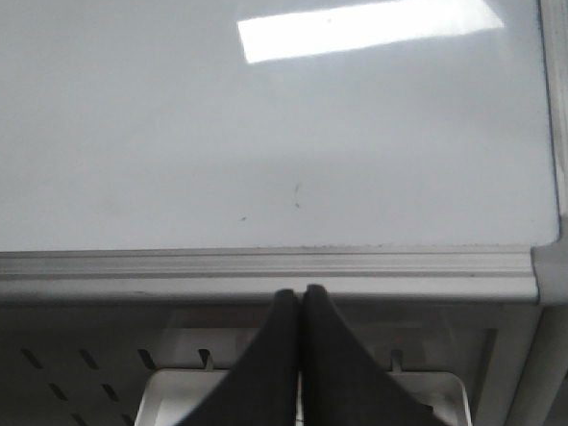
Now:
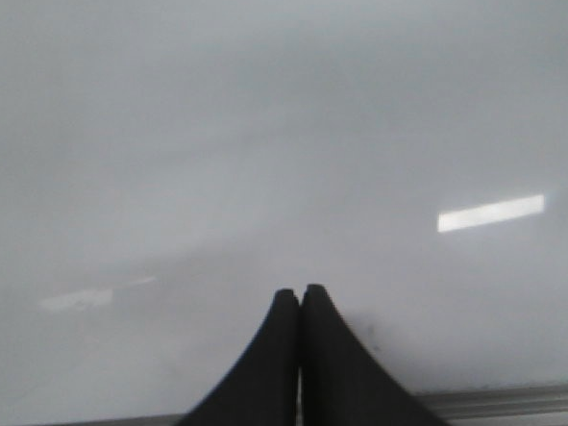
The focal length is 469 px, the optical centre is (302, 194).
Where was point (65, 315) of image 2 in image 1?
[27, 153]
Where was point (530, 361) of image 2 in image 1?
[425, 230]
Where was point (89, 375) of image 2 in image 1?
[34, 210]
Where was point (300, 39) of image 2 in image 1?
out of view
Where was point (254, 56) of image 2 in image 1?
out of view
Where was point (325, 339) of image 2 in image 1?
on the gripper
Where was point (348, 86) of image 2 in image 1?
out of view
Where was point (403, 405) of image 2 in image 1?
on the gripper
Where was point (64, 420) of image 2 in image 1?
out of view
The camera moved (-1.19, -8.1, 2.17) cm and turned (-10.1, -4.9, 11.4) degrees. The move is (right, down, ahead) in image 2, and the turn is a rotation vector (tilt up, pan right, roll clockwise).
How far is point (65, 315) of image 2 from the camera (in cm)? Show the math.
In image 1: (27, 153)
Lens distortion: small
With the camera's turn undone = (27, 153) rotated by (10.1, 4.9, -11.4) degrees = (63, 123)
Shift in y = 123 − 315 = -192 px
Pixels from centre = 123 − 194 = -71 px
Depth = (focal length × move down − pixels from centre × move ahead) / shift = (469 × (-8.1) − (-71) × 2.17) / (-192) = (-3798.9 − (-154.07)) / (-192) = -3644.83 / (-192) = 19.0 cm
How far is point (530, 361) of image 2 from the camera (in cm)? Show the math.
In image 1: (425, 230)
Lens distortion: small
With the camera's turn undone = (425, 230) rotated by (10.1, 4.9, -11.4) degrees = (466, 117)
Shift in y = 117 − 361 = -244 px
Pixels from centre = 117 − 194 = -77 px
Depth = (focal length × move down − pixels from centre × move ahead) / shift = (469 × (-8.1) − (-77) × 2.17) / (-244) = (-3798.9 − (-167.09)) / (-244) = -3631.81 / (-244) = 14.9 cm
